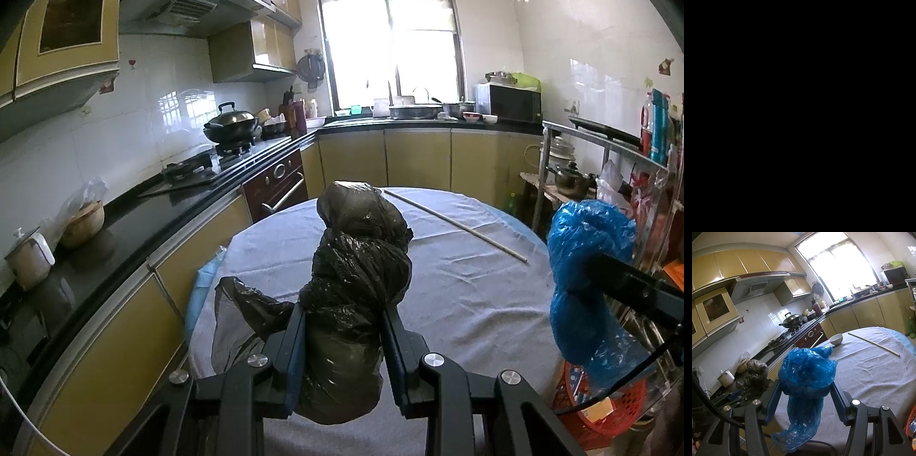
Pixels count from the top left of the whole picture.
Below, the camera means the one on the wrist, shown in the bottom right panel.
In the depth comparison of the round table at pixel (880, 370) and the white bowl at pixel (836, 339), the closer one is the round table.
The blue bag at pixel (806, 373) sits 10 cm from the camera.
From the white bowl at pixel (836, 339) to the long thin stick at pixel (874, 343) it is 32 cm.
